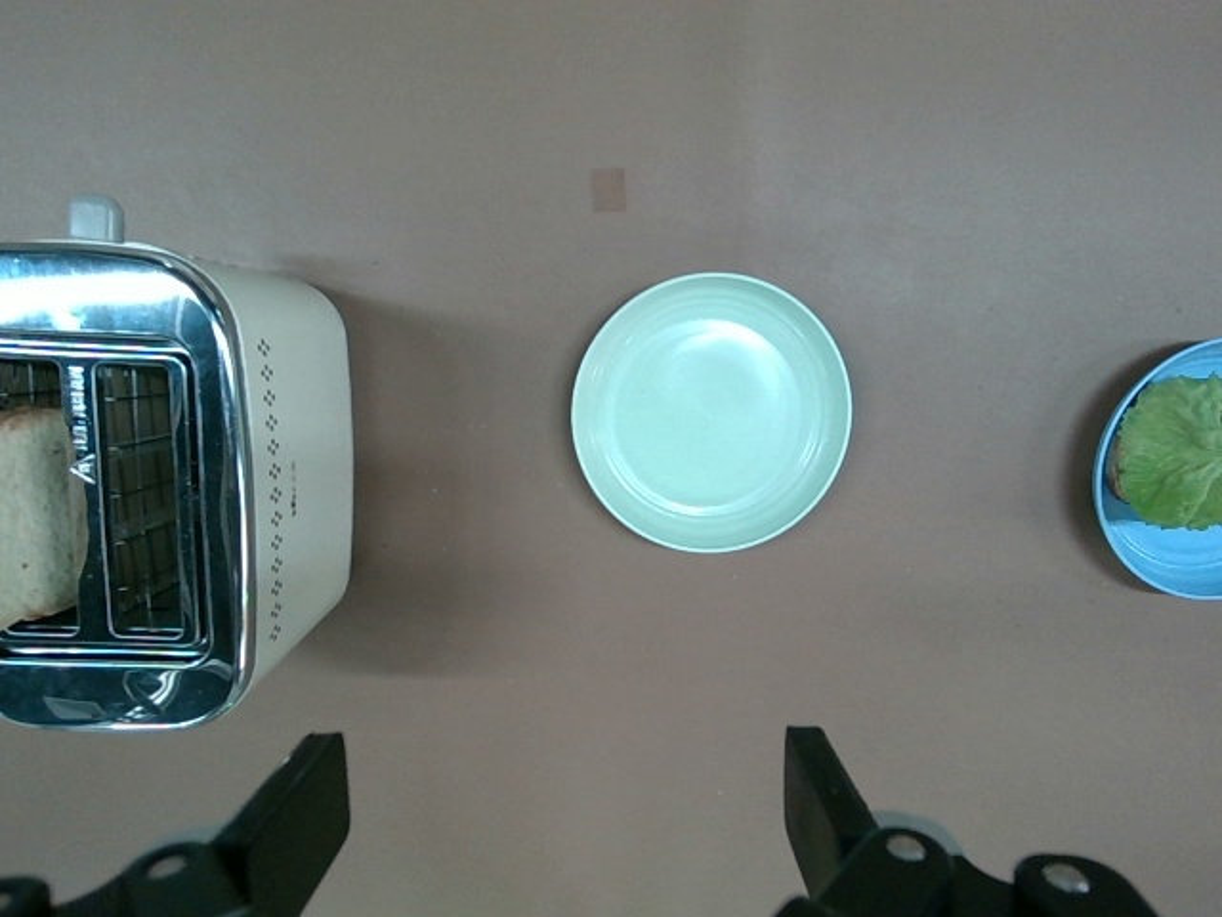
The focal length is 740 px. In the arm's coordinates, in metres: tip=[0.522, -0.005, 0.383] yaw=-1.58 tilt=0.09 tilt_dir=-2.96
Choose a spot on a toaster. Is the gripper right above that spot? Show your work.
Toaster: pixel (193, 373)
Spot straight below the gripper: (594, 461)
Gap right in the picture ≈ -0.189 m
Gap up in the picture ≈ 0.075 m
Picture right, in the arm's axes = (cos(yaw), sin(yaw)) = (cos(-1.58), sin(-1.58)) = (-0.009, -1.000)
Picture up, in the arm's axes = (-sin(yaw), cos(yaw)) = (1.000, -0.009)
Move = gap right × picture right + gap up × picture up = -0.189 × (-0.009, -1.000) + 0.075 × (1.000, -0.009) = (0.077, 0.188) m
New position = tip + move = (0.522, -0.005) + (0.077, 0.188) = (0.599, 0.183) m
Length of the move = √(0.077² + 0.188²) = 0.203 m
Lined up (within 0.02 m)? 0.203 ≥ 0.02, so no
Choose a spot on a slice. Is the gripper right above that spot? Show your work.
Slice: pixel (44, 535)
Spot straight below the gripper: (594, 461)
Gap right in the picture ≈ -0.271 m
Gap up in the picture ≈ -0.003 m
Picture right, in the arm's axes = (cos(yaw), sin(yaw)) = (cos(-1.58), sin(-1.58)) = (-0.009, -1.000)
Picture up, in the arm's axes = (-sin(yaw), cos(yaw)) = (1.000, -0.009)
Move = gap right × picture right + gap up × picture up = -0.271 × (-0.009, -1.000) + (-0.003) × (1.000, -0.009) = (-0.001, 0.271) m
New position = tip + move = (0.522, -0.005) + (-0.001, 0.271) = (0.521, 0.266) m
Length of the move = √((-0.001)² + 0.271²) = 0.271 m
Lined up (within 0.02 m)? 0.271 ≥ 0.02, so no
